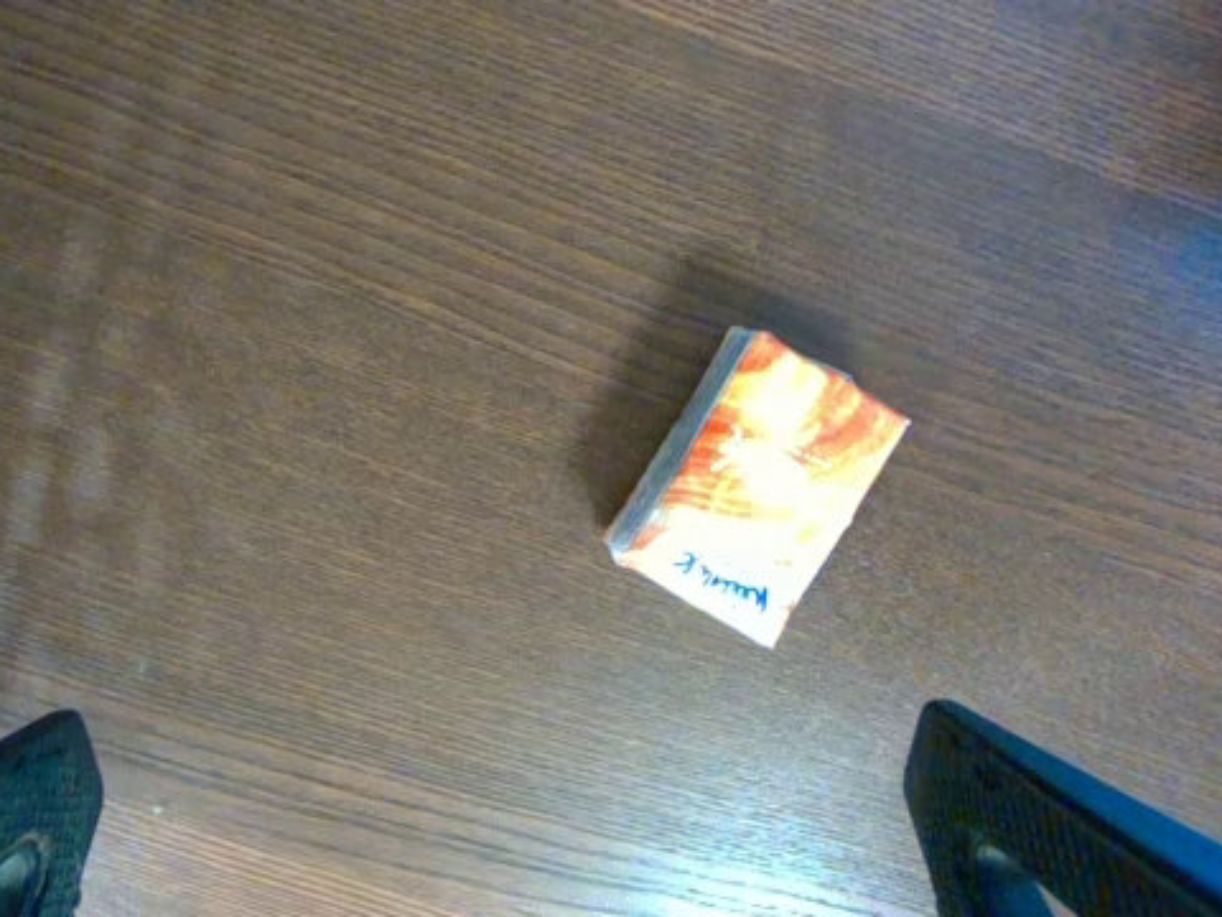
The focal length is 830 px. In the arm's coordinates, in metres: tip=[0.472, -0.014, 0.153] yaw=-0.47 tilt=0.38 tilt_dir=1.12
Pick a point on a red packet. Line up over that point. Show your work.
Red packet: at (770, 459)
Going straight down, the gripper lands at: (508, 530)
Error right in the picture ≈ 0.070 m
Error up in the picture ≈ 0.025 m
Picture right, in the arm's axes = (cos(yaw), sin(yaw)) = (cos(-0.47), sin(-0.47)) = (0.892, -0.453)
Picture up, in the arm's axes = (-sin(yaw), cos(yaw)) = (0.453, 0.892)
Move = error right × picture right + error up × picture up = 0.070 × (0.892, -0.453) + 0.025 × (0.453, 0.892) = (0.074, -0.009) m
Target = tip + move = (0.472, -0.014) + (0.074, -0.009) = (0.546, -0.023) m
Length of the move = √(0.074² + (-0.009)²) = 0.075 m
Lined up to begin with (within 0.02 m)? 0.075 ≥ 0.02, so no
